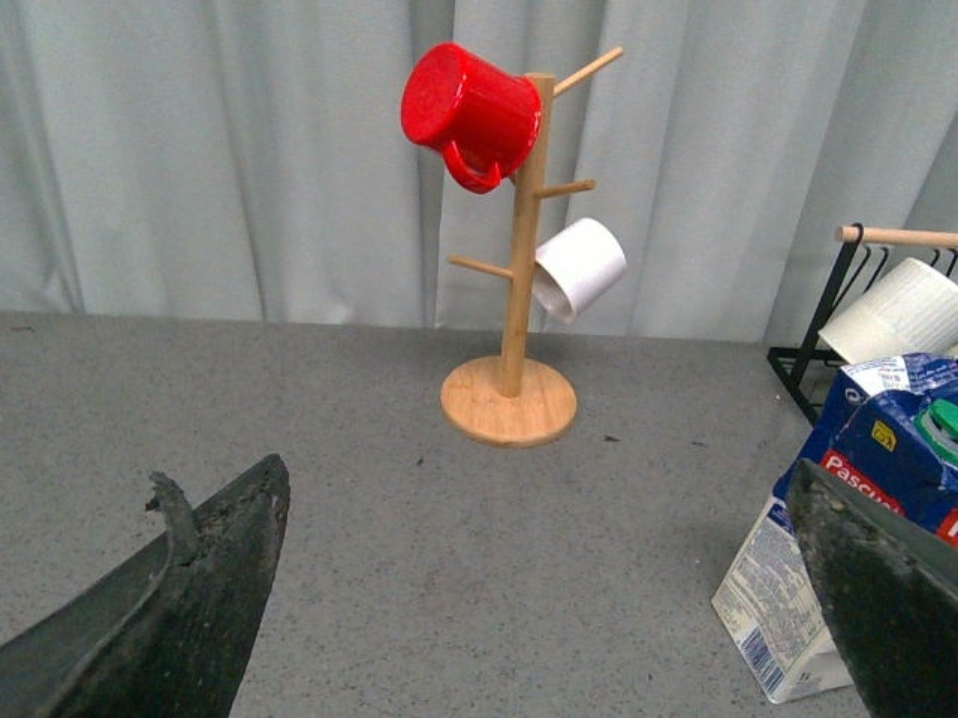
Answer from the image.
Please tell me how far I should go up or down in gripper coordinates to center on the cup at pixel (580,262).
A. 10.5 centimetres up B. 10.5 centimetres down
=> B
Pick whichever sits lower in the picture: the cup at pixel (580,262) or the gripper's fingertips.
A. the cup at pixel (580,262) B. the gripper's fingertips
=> B
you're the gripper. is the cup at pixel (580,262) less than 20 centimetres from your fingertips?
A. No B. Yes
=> A
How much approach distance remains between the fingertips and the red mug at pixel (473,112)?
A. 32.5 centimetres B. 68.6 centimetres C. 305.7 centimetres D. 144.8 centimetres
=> A
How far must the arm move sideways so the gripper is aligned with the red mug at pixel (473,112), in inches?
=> 0.5 inches to the left
